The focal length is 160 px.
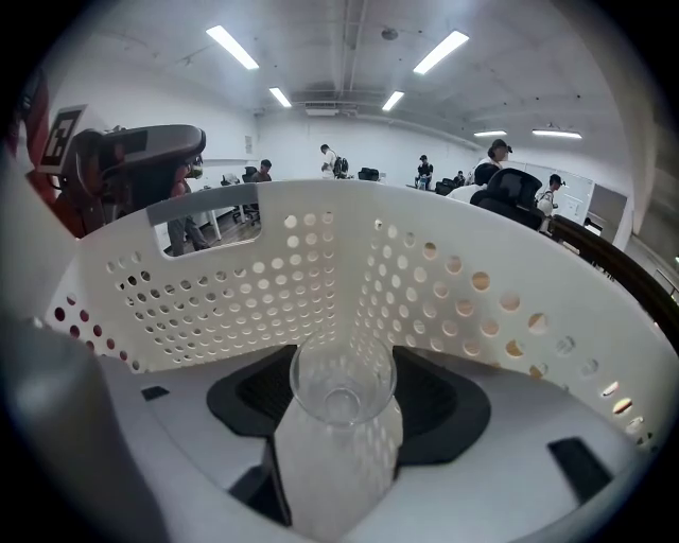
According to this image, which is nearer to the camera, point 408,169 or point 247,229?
point 247,229

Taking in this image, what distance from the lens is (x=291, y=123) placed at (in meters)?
3.934

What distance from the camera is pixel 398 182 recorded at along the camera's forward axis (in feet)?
16.436

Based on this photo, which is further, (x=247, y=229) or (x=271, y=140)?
(x=271, y=140)

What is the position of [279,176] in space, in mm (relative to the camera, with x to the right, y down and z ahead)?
(-2183, -3188, 4842)

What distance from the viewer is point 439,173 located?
4.695 meters

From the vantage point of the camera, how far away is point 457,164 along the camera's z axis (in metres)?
4.446

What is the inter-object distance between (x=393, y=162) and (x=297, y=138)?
3.227 metres

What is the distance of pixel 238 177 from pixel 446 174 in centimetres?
680.6

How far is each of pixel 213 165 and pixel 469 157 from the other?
7.964 meters

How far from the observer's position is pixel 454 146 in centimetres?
411.4

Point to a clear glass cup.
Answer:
(342, 381)

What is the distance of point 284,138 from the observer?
418.5 cm

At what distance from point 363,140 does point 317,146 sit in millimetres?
1475

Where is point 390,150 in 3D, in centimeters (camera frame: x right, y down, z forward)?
(155.6, -390.6, 442.2)

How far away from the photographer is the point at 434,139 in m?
4.079

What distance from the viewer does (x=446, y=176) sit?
4.725 meters
